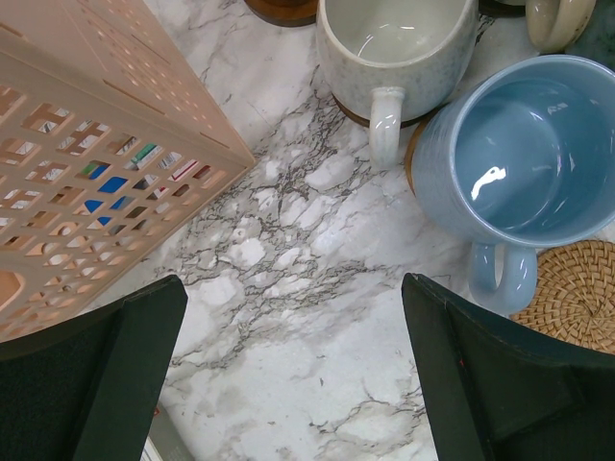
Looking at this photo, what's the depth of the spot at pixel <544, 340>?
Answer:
Estimated at 8.1 cm.
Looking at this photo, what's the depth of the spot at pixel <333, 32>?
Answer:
Estimated at 22.0 cm.
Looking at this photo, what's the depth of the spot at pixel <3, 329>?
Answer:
Estimated at 28.5 cm.
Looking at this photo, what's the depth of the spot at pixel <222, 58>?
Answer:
Estimated at 31.5 cm.
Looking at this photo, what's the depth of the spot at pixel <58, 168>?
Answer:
Estimated at 19.2 cm.
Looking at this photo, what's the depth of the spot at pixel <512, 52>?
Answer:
Estimated at 26.5 cm.
